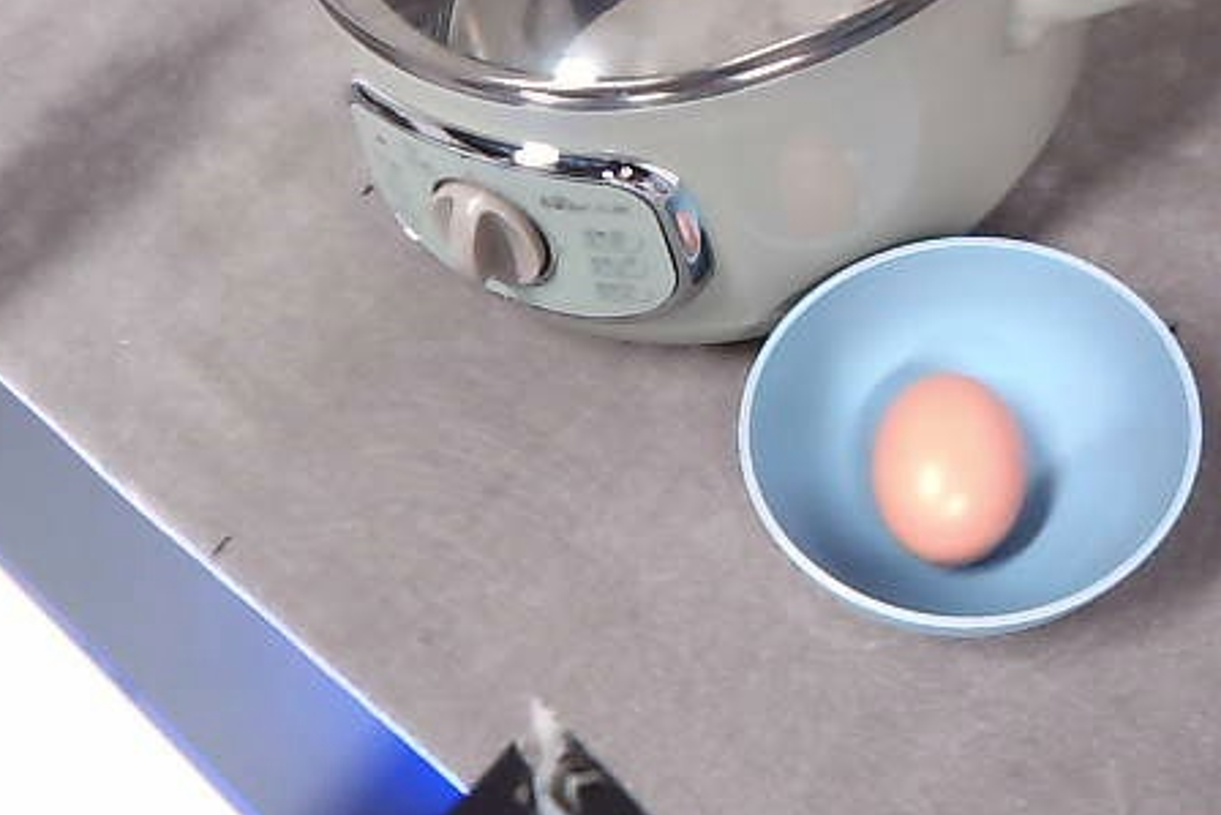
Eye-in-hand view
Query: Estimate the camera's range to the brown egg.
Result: It's about 35.0 cm away.
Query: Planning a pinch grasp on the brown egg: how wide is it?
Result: Approximately 4.2 cm.
